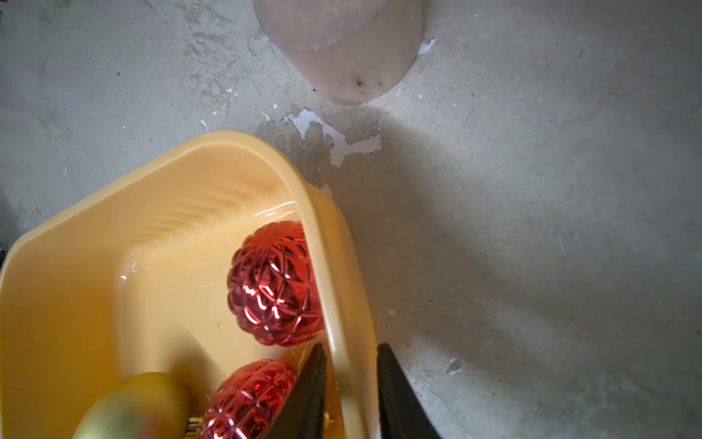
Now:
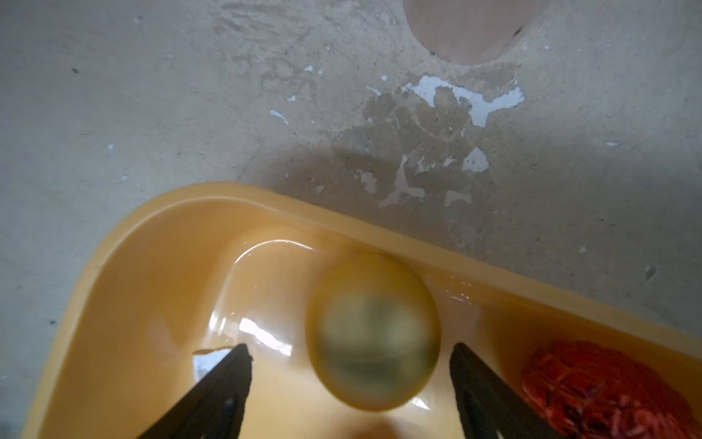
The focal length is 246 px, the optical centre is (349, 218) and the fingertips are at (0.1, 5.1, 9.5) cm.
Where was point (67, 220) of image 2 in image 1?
[99, 169]
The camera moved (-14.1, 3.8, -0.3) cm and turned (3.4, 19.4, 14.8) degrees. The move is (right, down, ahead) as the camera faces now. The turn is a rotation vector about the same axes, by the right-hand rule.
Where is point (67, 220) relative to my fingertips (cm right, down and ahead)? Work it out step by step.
Same point in image 1: (99, 169)
Lens distortion: small
Without the rotation = (99, 169) rotated by (-3.4, -19.4, -14.8) degrees = (-180, 280)
Shift in x = -180 − 67 = -247 px
Pixels from centre = -180 − 349 = -529 px
Depth = (focal length × move right − pixels from centre × move ahead) ÷ shift = (246 × (-14.1) − (-529) × (-0.3)) ÷ (-247) = (-3468.6 − 158.7) ÷ (-247) = -3627.3 ÷ (-247) = 14.7 cm
Right of the camera = (x − centre x) × depth ÷ focal length = (67 − 349) × 14.7 ÷ 246 = -16.9 cm
Down from the camera = (y − centre y) × depth ÷ focal length = (220 − 218) × 14.7 ÷ 246 = 0.1 cm
From the fingertips = (right, down, depth) − fingertips = (-16.9, 0.1, 14.7) − (0.1, 5.1, 9.5) = (-17.0, -5.0, 5.2) cm
Between the fingers? no
